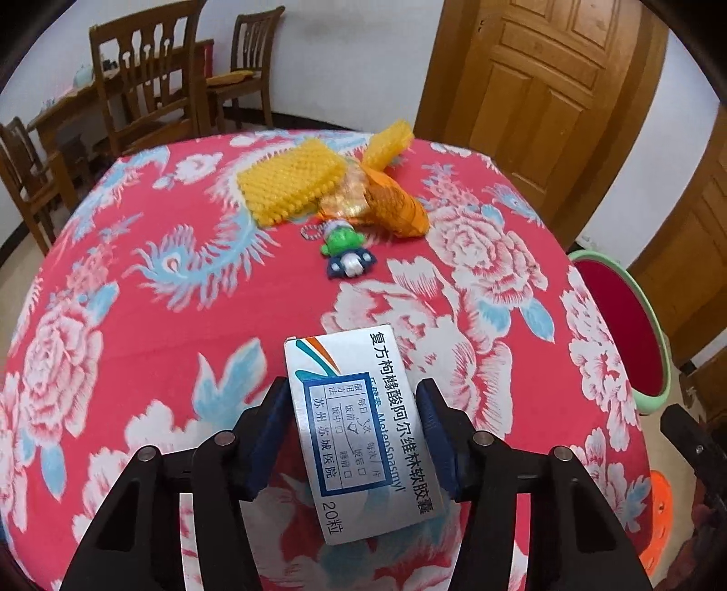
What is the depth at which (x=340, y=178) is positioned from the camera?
194 mm

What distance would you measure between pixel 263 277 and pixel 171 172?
218 millimetres

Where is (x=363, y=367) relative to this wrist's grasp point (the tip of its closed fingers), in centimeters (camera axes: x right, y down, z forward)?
(0.3, -1.1, -1.2)

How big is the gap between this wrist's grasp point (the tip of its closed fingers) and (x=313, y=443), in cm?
3.8

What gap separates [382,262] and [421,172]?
162 millimetres

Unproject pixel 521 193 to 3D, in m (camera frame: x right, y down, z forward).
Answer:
(0.922, -0.658, 1.276)

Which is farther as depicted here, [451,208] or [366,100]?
[366,100]

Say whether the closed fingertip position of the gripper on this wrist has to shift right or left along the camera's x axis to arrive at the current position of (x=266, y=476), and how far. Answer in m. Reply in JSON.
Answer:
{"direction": "left", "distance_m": 0.030}

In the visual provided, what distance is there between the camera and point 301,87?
129.4 centimetres

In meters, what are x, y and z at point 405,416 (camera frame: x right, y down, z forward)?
(0.020, 0.044, 0.110)

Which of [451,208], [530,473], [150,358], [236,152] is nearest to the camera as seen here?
[530,473]

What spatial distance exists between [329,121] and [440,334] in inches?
67.29

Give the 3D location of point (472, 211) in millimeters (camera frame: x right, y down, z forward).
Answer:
(115, -99, 250)

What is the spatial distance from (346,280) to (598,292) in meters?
0.43

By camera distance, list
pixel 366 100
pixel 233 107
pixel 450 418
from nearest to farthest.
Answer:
pixel 450 418 → pixel 366 100 → pixel 233 107

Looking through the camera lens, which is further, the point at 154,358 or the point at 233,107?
the point at 233,107

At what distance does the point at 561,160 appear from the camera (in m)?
1.01

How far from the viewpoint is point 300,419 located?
105 mm

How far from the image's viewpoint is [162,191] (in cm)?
21.9

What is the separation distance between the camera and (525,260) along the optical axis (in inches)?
8.66

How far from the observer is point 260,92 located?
1.39 meters

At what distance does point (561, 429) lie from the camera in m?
0.14

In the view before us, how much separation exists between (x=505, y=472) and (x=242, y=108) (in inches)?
90.62

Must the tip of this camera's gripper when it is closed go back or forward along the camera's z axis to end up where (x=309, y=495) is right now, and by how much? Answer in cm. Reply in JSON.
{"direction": "back", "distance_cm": 2.4}

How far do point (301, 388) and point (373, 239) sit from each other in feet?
0.43

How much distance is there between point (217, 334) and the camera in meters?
0.15

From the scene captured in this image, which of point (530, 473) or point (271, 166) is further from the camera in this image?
point (271, 166)
